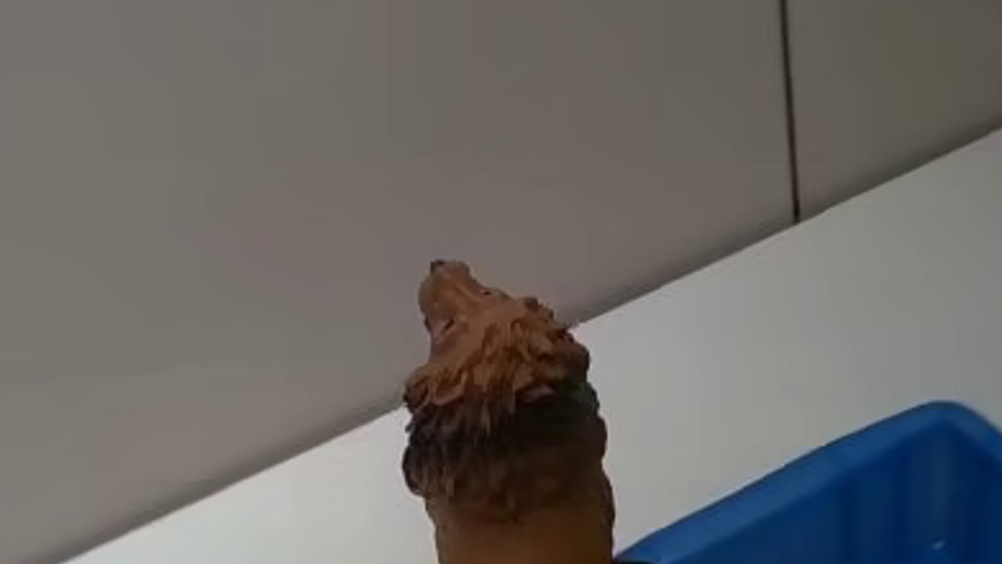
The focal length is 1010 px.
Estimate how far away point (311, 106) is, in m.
0.424
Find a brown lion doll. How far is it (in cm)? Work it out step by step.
Location: (506, 447)
Endpoints: (437, 544), (611, 524)
Size in the image = sqrt((611 - 437)**2 + (544 - 524)**2) = 175 px
True size ~ 2.8 cm
Distance = focal length * true size / size in the image = 1010 * 2.8 / 175 = 16.2 cm
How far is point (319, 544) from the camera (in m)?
0.444
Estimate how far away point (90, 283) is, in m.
0.417
